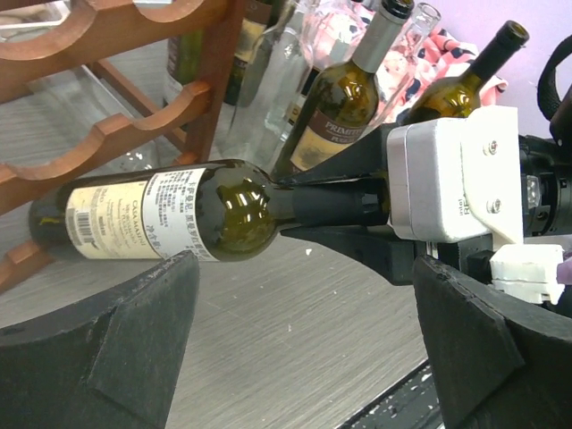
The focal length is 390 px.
If a divider were set up midway between the labelled bottle located at (x=340, y=106) and the wine bottle located at (x=211, y=209), which compartment would the wine bottle located at (x=211, y=209) end up in, from the camera's view: right or left?
Left.
To bring the labelled bottle located at (x=340, y=106) horizontally closer to the wine bottle located at (x=211, y=209), is moving it leftward in the image the wrong way?
No.
Suppose the wine bottle located at (x=211, y=209) and the labelled bottle located at (x=340, y=106) traded spots. Would the wine bottle located at (x=211, y=209) then be nearer the camera than the labelled bottle located at (x=340, y=106)?
No.
If the two objects were actually the same size, which would look bigger in the image, the labelled bottle located at (x=340, y=106) or the wine bottle located at (x=211, y=209)?
The wine bottle.
